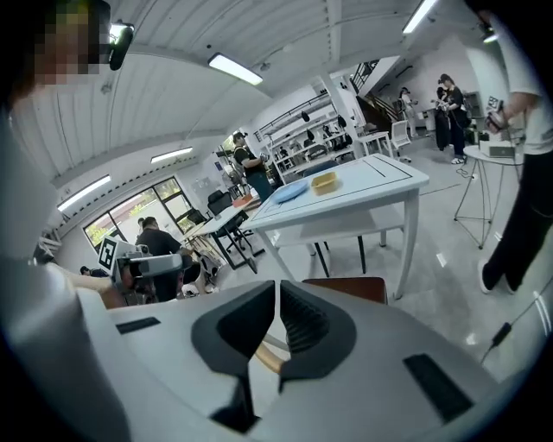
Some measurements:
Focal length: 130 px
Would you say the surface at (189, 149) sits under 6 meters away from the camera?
Yes.
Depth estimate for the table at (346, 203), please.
~0.394 meters.
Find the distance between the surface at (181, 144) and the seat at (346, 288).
~4.191 meters.
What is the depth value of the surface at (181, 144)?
~2.669 meters.
